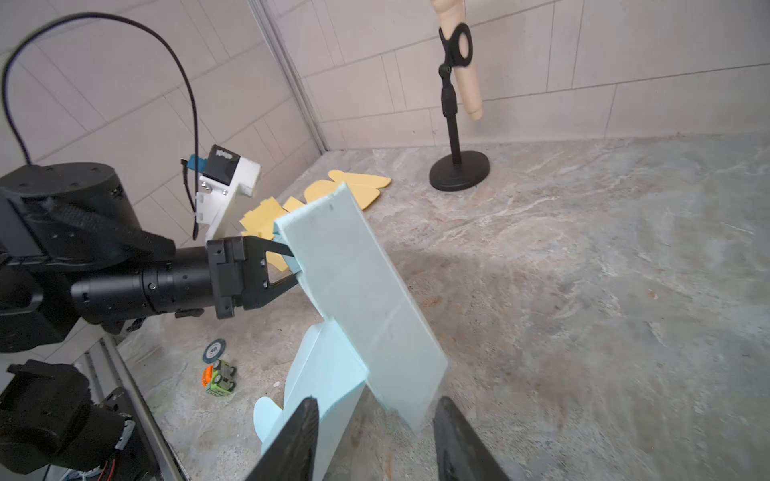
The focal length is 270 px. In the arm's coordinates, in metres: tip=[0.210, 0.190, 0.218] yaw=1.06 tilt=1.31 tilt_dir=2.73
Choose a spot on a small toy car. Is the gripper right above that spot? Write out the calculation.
Small toy car: at (217, 381)
Where the gripper would land: below the picture
Error right in the picture ≈ -0.277 m
Error up in the picture ≈ 0.131 m
Picture right, in the arm's axes = (cos(yaw), sin(yaw)) = (cos(1.06), sin(1.06)) = (0.489, 0.872)
Picture up, in the arm's axes = (-sin(yaw), cos(yaw)) = (-0.872, 0.489)
Move = error right × picture right + error up × picture up = -0.277 × (0.489, 0.872) + 0.131 × (-0.872, 0.489) = (-0.250, -0.177) m
Goal = tip + move = (0.210, 0.190) + (-0.250, -0.177) = (-0.040, 0.013) m
Distance to move = √((-0.250)² + (-0.177)²) = 0.306 m
Lined up (within 0.02 m)? 0.306 ≥ 0.02, so no
